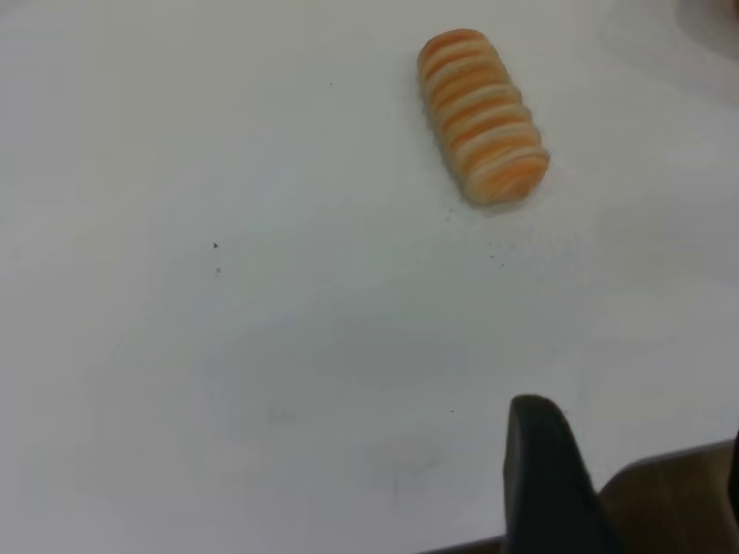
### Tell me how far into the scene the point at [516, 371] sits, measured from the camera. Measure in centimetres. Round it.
around 45 centimetres

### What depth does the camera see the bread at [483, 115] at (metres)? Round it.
around 0.47 metres

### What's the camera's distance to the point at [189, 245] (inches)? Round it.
around 20 inches

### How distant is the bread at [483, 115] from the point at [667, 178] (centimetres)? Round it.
around 14 centimetres

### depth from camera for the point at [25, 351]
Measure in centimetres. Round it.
around 48 centimetres

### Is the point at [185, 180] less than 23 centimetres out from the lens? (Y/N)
N

